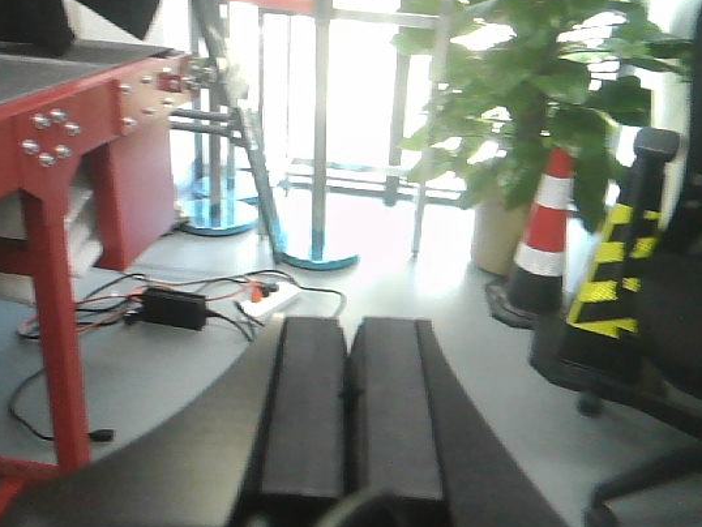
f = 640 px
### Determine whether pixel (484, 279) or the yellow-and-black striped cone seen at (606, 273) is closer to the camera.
the yellow-and-black striped cone seen at (606, 273)

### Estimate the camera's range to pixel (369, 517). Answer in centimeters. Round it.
7 centimeters

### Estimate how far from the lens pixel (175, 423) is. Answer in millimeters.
84 millimeters

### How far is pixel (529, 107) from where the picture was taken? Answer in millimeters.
1774 millimeters

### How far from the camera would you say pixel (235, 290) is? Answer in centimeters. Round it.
200 centimeters

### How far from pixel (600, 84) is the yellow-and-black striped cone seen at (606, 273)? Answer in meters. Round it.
0.52 meters

